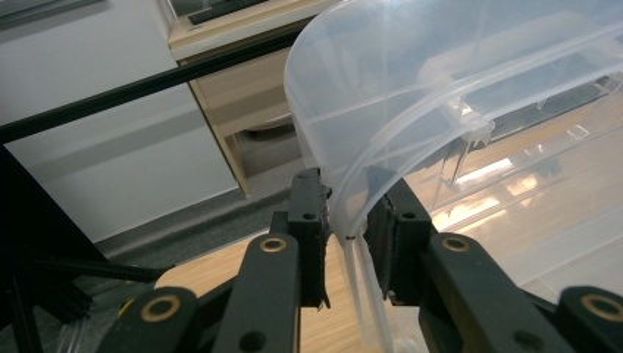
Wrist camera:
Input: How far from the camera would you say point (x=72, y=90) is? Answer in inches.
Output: From the viewpoint of this photo, point (x=72, y=90) is 43.1 in away.
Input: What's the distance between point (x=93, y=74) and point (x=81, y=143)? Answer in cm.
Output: Measured point to point, point (x=93, y=74) and point (x=81, y=143) are 26.5 cm apart.
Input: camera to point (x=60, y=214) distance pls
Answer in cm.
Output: The z-distance from the camera to point (x=60, y=214) is 104.6 cm.
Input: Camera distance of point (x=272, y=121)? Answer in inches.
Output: The z-distance from the camera to point (x=272, y=121) is 72.5 in.
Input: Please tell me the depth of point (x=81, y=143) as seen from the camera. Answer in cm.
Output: In camera coordinates, point (x=81, y=143) has a depth of 117.3 cm.
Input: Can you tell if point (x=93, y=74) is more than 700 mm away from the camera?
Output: yep
